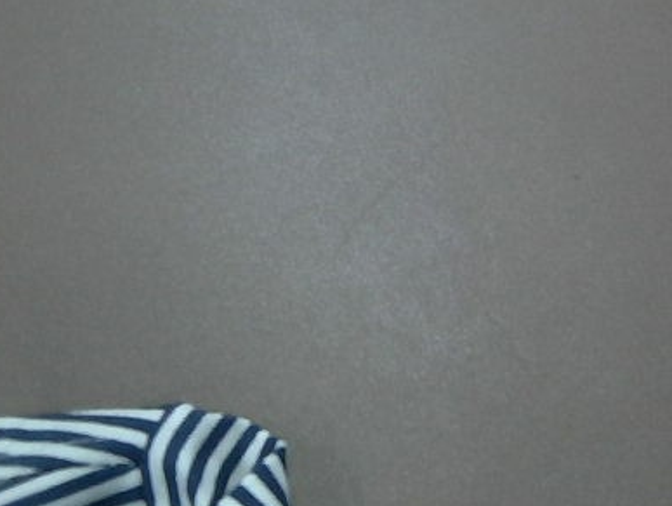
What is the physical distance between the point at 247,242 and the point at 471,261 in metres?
0.059

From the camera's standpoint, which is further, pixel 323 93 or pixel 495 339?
pixel 323 93

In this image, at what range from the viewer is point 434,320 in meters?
0.199

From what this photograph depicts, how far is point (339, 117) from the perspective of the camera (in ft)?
0.764

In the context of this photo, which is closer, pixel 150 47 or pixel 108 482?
pixel 108 482

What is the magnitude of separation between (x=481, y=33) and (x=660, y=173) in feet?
0.232

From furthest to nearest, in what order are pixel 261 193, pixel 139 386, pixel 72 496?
pixel 261 193 > pixel 139 386 > pixel 72 496

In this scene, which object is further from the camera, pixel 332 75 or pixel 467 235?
pixel 332 75

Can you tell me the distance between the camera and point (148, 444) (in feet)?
0.576

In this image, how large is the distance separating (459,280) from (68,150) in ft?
0.371

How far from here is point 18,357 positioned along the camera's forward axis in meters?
0.199

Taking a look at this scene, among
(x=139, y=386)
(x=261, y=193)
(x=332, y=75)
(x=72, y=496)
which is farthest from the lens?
(x=332, y=75)

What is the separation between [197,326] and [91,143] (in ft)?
0.215

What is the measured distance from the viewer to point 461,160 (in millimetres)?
223

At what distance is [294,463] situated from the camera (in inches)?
7.20

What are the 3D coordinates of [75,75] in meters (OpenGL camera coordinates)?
(-0.075, 0.051, -0.244)

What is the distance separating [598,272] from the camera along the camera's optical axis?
204 millimetres

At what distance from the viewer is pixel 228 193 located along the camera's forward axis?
22.1 cm

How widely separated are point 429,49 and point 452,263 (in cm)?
7.5

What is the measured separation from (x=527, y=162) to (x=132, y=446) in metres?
0.126

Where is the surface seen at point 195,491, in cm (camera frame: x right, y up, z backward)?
(-2.9, -5.0, -17.2)

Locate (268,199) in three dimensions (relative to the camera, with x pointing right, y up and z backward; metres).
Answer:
(-0.018, 0.014, -0.220)

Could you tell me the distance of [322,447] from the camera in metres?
0.184
